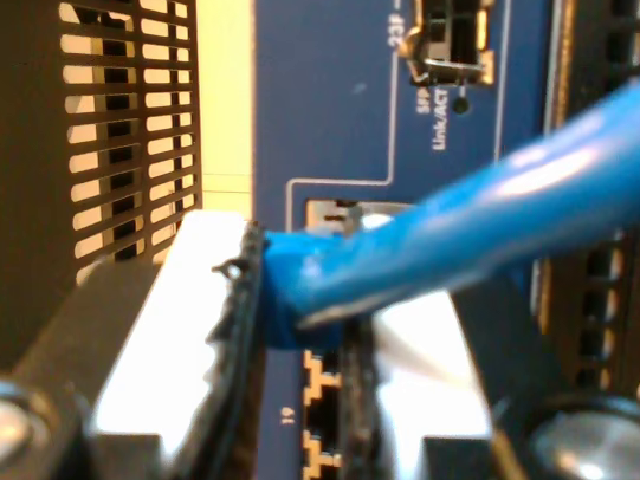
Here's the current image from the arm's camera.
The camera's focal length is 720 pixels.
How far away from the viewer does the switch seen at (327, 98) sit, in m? 0.111 meters.
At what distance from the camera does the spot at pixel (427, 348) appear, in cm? 7.8 centimeters.
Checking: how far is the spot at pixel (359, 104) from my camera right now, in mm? 111 millimeters.
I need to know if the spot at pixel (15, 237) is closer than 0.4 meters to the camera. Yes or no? Yes.
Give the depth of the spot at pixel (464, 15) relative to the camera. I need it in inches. 4.1 inches.
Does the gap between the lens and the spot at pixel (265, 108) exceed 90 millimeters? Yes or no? Yes.
